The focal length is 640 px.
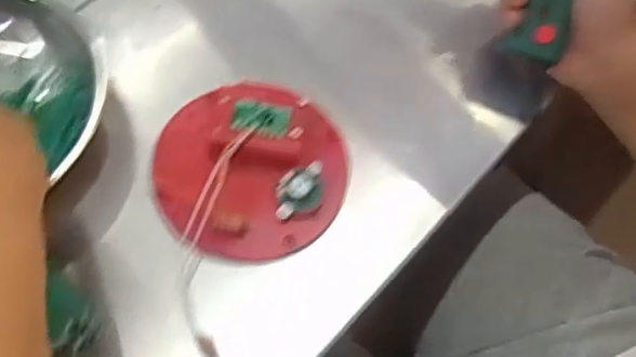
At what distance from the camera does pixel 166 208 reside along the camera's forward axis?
0.40m

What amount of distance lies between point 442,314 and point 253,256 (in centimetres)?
21.4

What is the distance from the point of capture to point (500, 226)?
526 millimetres

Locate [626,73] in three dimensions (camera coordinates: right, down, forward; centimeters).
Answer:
(19.5, -6.7, 40.6)

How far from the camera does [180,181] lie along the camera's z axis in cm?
40.2

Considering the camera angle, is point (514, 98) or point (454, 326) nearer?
point (514, 98)

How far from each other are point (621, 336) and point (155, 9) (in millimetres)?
428

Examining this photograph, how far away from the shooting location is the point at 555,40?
416mm

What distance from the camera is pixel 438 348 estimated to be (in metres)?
0.54

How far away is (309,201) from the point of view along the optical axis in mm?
398

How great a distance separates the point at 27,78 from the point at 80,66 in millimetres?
38

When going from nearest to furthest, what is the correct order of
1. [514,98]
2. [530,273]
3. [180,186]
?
[180,186]
[514,98]
[530,273]

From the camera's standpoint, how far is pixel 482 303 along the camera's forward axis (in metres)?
0.51

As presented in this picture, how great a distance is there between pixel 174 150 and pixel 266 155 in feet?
0.20

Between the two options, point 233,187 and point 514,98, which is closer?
point 233,187

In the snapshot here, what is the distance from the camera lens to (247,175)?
39.8 centimetres

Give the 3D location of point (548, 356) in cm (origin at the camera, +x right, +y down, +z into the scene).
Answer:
(17.5, 13.5, 48.6)

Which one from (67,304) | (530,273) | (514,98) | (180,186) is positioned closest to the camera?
(67,304)

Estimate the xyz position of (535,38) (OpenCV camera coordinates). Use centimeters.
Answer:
(14.2, -9.2, 42.0)

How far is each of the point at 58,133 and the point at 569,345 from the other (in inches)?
15.64

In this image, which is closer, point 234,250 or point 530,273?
point 234,250

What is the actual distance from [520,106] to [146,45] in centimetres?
27.3

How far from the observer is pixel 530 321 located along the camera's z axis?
0.50 m
